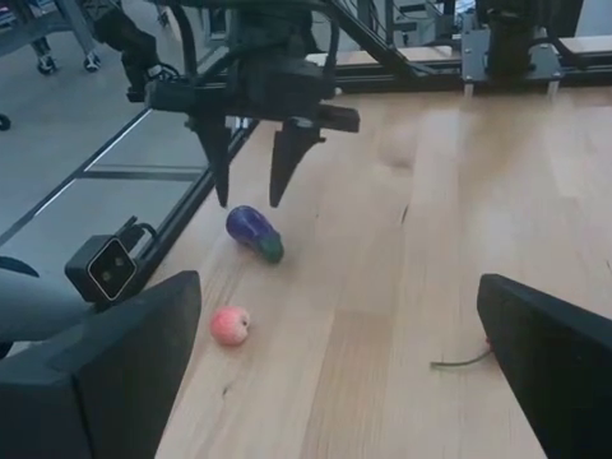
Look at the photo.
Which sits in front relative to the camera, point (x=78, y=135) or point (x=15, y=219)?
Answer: Should be point (x=15, y=219).
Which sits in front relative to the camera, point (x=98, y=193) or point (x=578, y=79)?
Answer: Should be point (x=578, y=79).
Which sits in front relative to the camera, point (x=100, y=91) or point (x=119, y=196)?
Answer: Should be point (x=119, y=196).
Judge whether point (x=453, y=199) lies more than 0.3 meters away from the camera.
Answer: yep
